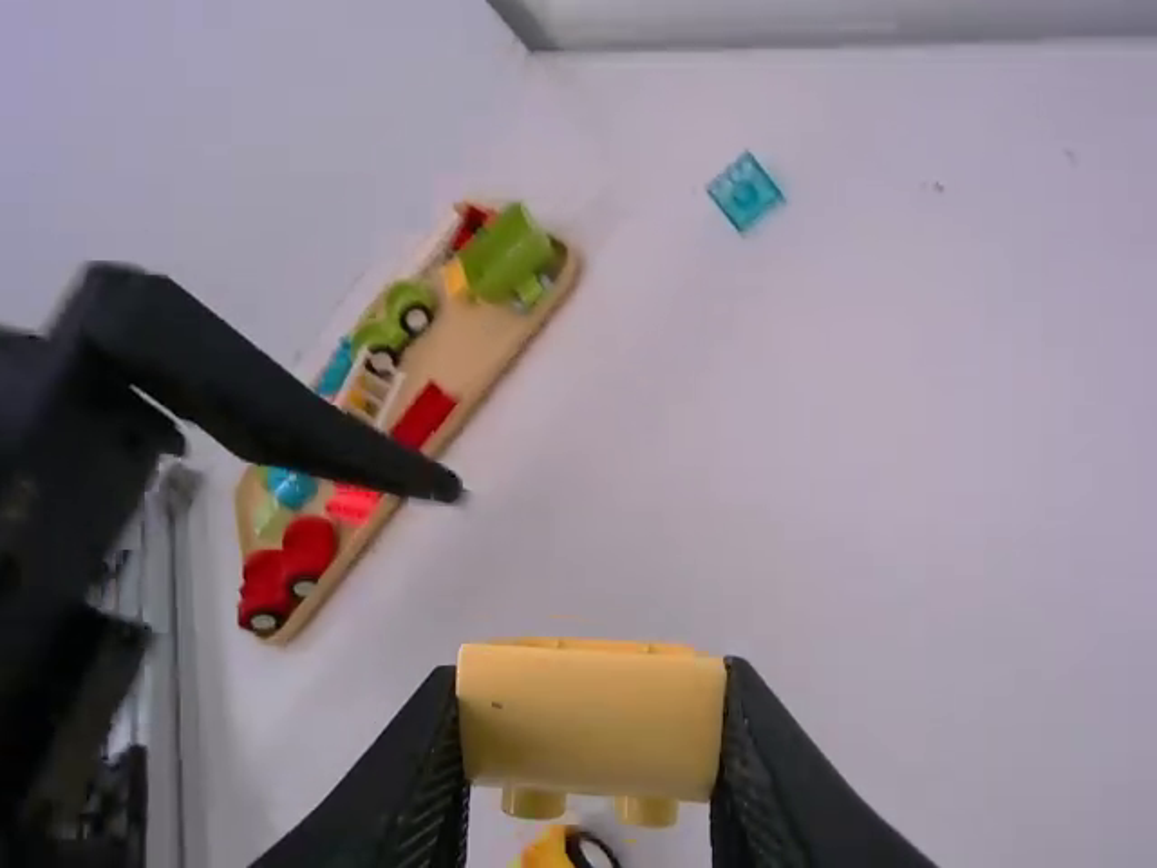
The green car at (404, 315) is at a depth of 62.3 cm.
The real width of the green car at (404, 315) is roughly 4.4 cm.
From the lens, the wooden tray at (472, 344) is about 55.7 cm away.
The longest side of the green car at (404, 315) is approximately 8.4 cm.
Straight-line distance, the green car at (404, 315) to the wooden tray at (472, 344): 10.3 cm.
